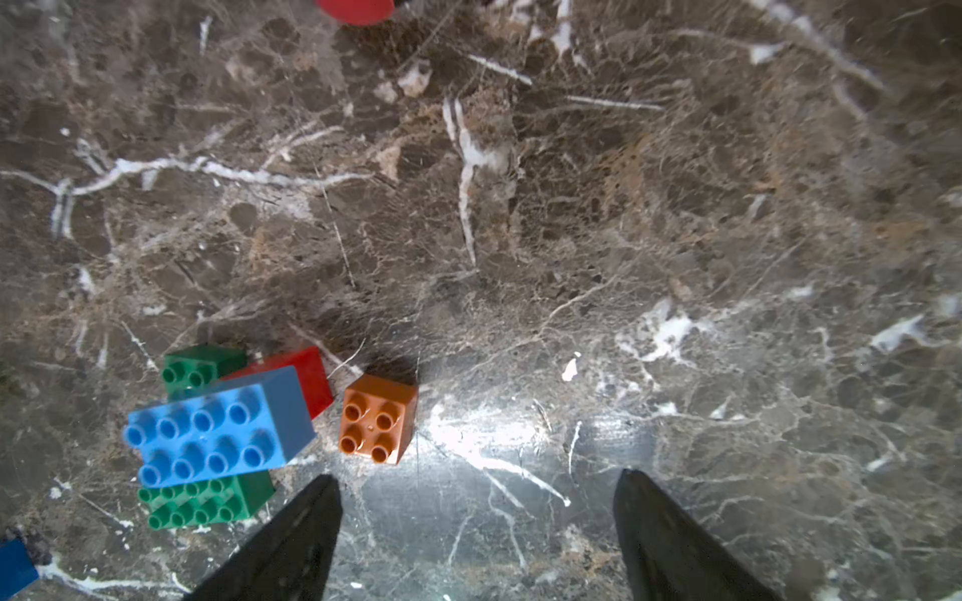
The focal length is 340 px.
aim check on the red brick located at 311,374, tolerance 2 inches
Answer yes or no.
No.
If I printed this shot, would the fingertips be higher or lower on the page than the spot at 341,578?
Higher.
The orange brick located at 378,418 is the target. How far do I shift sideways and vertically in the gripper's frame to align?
Left by 2.0 inches and down by 1.3 inches.
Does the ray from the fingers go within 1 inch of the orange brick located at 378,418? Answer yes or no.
No.
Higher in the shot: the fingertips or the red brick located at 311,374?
The red brick located at 311,374.
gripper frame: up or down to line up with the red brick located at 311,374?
Down.
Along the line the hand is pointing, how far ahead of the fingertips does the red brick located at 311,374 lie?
3.1 inches.
